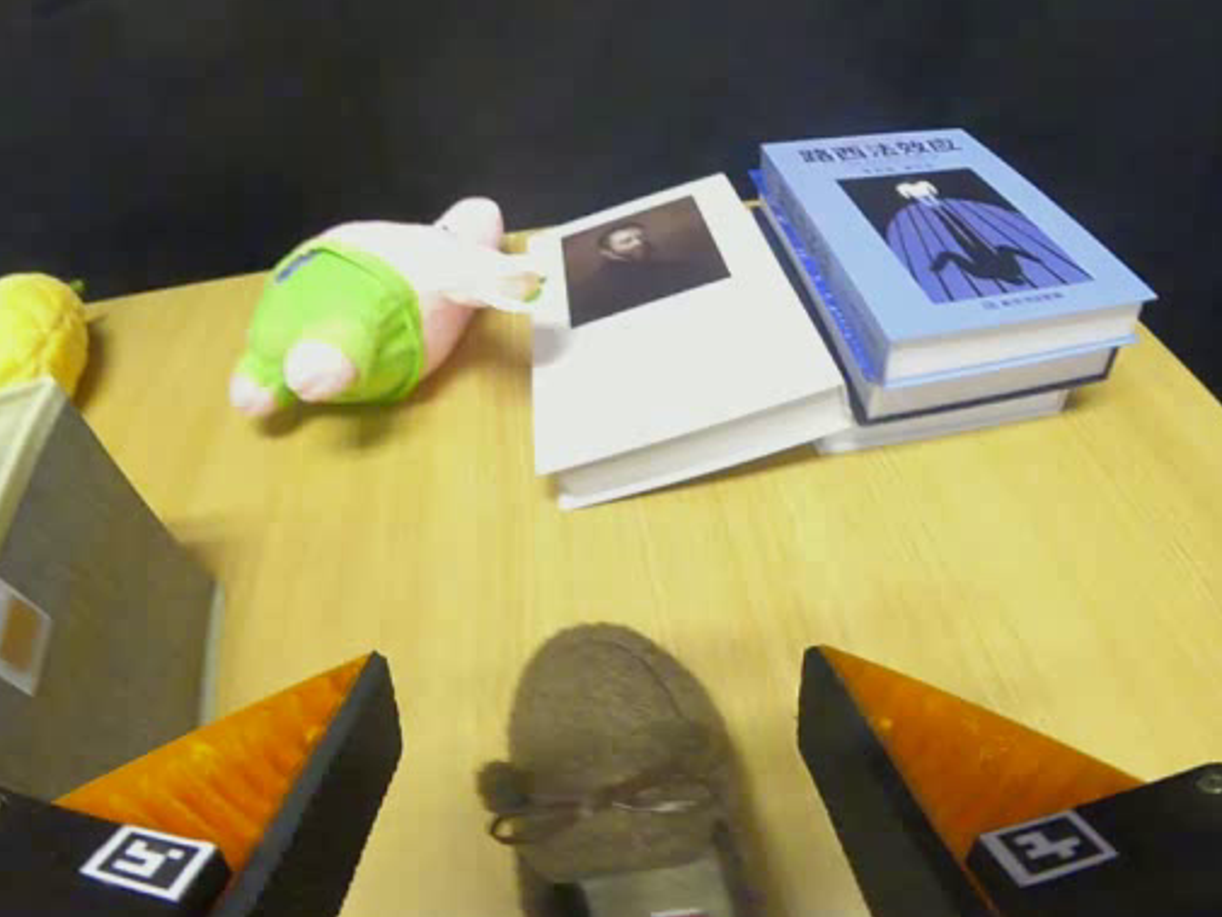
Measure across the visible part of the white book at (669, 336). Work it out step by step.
True size ~ 15.8 cm
Opposite edges: (533, 378), (799, 297)
Apparent size = sqrt((799 - 533)**2 + (378 - 297)**2) = 278 px
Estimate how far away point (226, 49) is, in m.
0.63
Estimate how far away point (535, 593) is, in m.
0.36
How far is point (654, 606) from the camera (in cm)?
34.8
